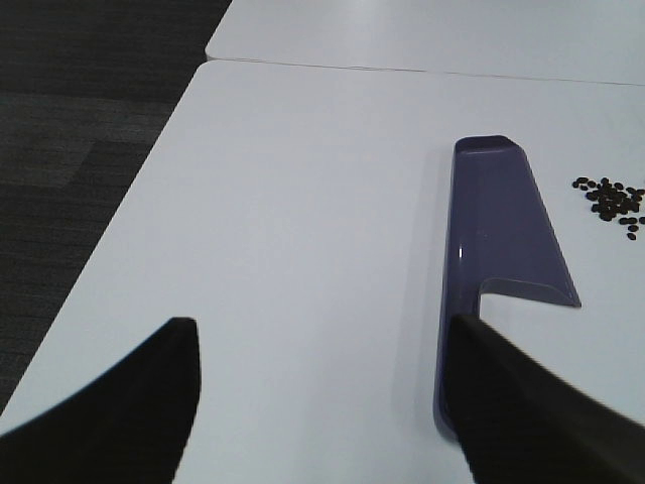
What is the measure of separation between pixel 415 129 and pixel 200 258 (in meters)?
0.245

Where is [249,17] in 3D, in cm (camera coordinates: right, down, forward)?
(-8.9, -25.4, 62.9)

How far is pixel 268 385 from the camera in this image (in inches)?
13.04

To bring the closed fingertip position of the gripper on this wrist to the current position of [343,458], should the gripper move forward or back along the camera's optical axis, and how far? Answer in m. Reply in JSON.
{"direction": "forward", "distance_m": 0.182}

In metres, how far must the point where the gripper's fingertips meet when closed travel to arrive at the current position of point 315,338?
0.238

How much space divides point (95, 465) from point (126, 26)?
2.162 m

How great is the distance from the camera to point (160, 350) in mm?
97

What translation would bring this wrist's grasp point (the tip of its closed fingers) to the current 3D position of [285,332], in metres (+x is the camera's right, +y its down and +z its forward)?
(-0.025, 0.049, 0.235)

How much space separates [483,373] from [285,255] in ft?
1.004

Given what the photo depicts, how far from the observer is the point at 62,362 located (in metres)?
0.342

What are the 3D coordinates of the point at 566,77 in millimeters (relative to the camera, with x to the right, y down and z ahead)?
(267, -155, 545)

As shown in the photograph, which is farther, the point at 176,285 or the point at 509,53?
the point at 509,53

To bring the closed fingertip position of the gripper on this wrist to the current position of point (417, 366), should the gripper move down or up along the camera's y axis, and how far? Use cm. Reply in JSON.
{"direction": "down", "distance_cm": 6.8}

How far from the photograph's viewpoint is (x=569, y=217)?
41.6 centimetres

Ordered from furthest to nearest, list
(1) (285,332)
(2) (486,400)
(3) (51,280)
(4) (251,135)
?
(3) (51,280) → (4) (251,135) → (1) (285,332) → (2) (486,400)

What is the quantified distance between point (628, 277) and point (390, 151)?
220 mm

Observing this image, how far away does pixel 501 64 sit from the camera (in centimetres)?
56.2

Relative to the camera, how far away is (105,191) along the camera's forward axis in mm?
1387

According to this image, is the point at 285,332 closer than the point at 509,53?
Yes

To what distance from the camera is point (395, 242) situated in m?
0.406

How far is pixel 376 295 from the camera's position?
0.374 metres

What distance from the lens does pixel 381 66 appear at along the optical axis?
56.2 centimetres

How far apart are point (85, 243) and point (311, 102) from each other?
3.172 feet

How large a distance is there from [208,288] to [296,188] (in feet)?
0.403

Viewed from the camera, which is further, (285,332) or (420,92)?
(420,92)

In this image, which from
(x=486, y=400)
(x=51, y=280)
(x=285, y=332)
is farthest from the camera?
(x=51, y=280)

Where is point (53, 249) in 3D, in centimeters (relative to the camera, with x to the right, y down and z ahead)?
(-66.7, 7.4, 125.7)
